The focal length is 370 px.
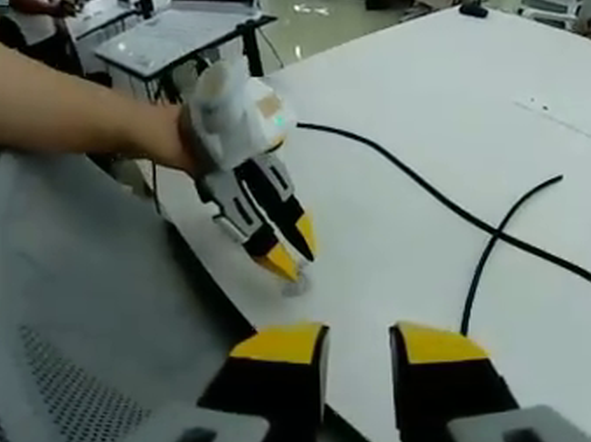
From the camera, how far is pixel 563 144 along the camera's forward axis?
0.458m

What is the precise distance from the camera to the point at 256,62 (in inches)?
33.51

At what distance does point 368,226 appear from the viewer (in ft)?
1.387

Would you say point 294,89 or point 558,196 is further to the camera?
point 294,89

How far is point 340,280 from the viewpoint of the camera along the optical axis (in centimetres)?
38.0

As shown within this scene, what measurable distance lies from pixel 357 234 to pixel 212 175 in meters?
0.192

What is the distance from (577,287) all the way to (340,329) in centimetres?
25.4

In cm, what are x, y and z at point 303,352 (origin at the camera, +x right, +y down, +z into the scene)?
(0.1, 3.3, 8.9)

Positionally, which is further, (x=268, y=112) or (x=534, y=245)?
(x=534, y=245)

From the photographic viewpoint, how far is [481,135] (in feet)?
1.659

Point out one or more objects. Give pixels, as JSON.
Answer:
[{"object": "cable", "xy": [495, 233]}]

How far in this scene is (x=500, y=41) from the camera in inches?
30.34

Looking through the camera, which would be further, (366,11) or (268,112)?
(366,11)

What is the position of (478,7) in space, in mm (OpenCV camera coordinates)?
(567, -677, 929)

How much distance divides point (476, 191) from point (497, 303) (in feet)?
0.544

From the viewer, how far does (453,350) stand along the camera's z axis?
87mm

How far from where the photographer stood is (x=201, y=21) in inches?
25.75

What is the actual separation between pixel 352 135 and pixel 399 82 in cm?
20.5
